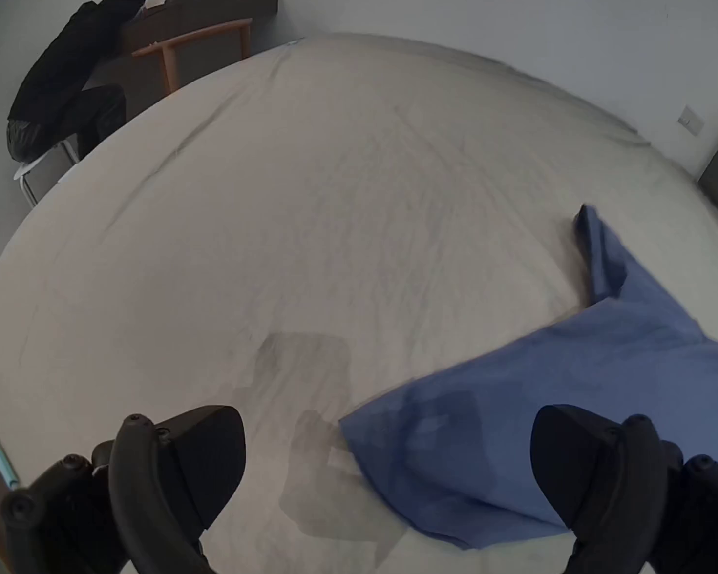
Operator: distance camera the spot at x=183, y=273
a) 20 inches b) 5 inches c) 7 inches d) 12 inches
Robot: c) 7 inches
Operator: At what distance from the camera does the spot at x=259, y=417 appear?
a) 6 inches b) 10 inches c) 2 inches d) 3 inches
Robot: a) 6 inches
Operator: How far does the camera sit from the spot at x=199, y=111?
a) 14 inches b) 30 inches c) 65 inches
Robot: a) 14 inches
